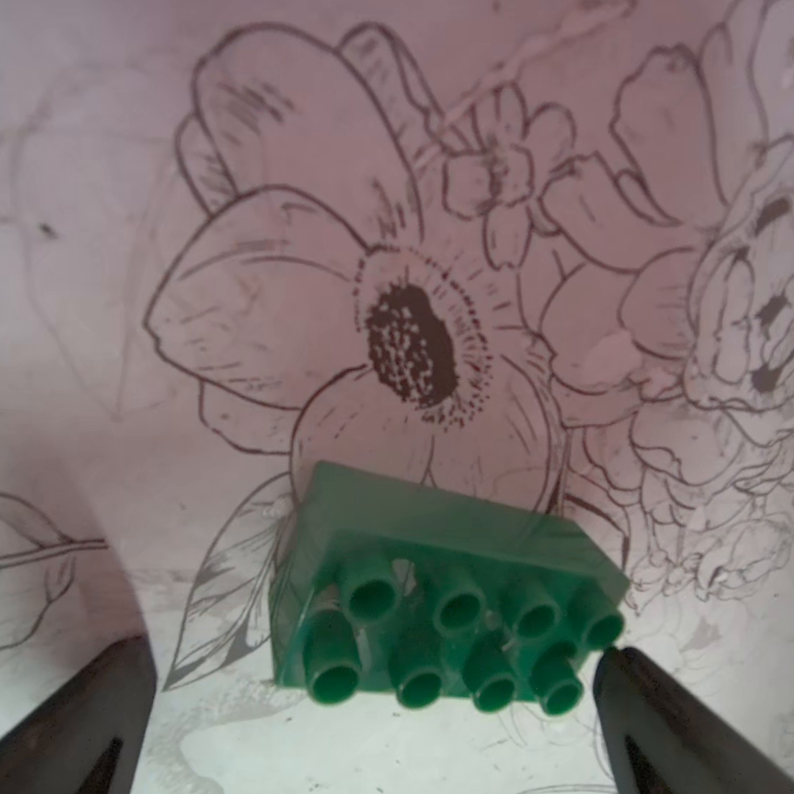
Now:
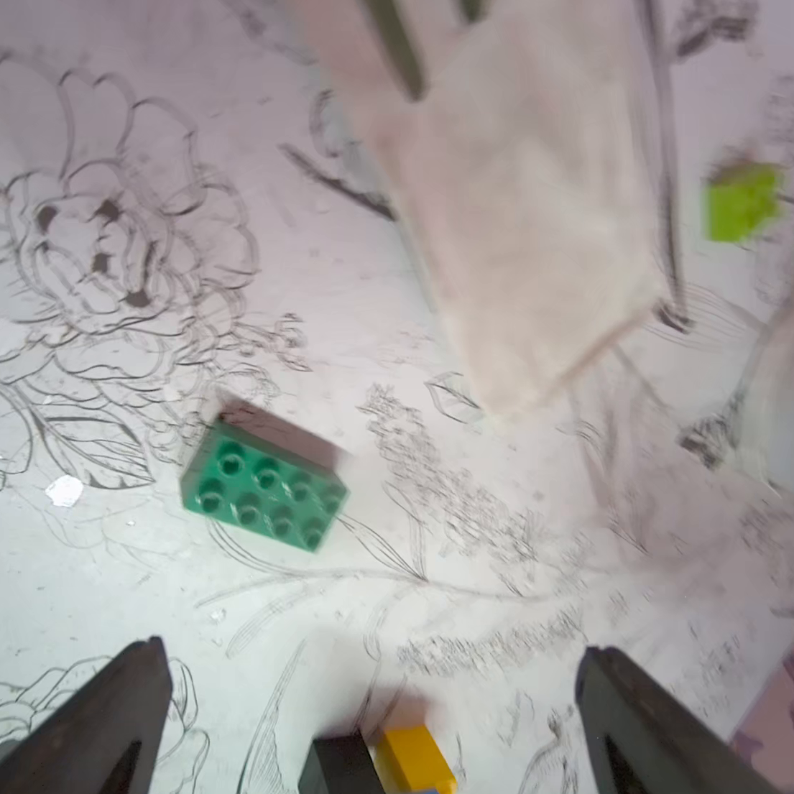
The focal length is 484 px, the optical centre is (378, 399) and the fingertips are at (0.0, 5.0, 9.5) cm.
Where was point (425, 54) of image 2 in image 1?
out of view
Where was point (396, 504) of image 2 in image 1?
[769, 743]
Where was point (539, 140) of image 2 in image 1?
out of view
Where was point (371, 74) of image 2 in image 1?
out of view
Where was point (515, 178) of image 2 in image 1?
out of view
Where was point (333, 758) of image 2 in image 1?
out of view
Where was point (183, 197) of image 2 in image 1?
out of view
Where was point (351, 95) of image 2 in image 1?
out of view
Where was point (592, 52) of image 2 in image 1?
out of view
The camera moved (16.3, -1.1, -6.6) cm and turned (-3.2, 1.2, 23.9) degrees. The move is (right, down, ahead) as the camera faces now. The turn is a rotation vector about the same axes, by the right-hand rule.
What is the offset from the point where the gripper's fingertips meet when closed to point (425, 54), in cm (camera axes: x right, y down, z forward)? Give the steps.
Match in image 1: out of view, so can't triangulate
Estimated depth ≈ 18.5 cm
Right of the camera ≈ 1.8 cm
Down from the camera ≈ -12.4 cm
From the fingertips = (right, down, depth) - fingertips = (1.8, -12.4, 18.5) - (0.0, 5.0, 9.5) = (1.8, -17.4, 9.0) cm
Between the fingers? no
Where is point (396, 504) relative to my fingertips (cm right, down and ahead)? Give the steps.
Match in image 1: (769, 743)
Lens distortion: small
Corrected for the turn = (769, 743) rotated by (3.2, -1.2, -23.9) degrees = (837, 524)
Shift in x = 837 - 396 = 441 px
Pixels from centre = 837 - 378 = 459 px
Depth = (focal length × move right - pixels from centre × move ahead) / shift = (484 × 16.3 - 459 × (-6.6)) / 441 = (7889.2 - (-3029.4)) / 441 = 10918.6 / 441 = 24.8 cm
Right of the camera ≈ 0.9 cm
Down from the camera ≈ 5.0 cm
From the fingertips = (right, down, depth) - fingertips = (0.9, 5.0, 24.8) - (0.0, 5.0, 9.5) = (0.9, 0.0, 15.3) cm
Between the fingers? no
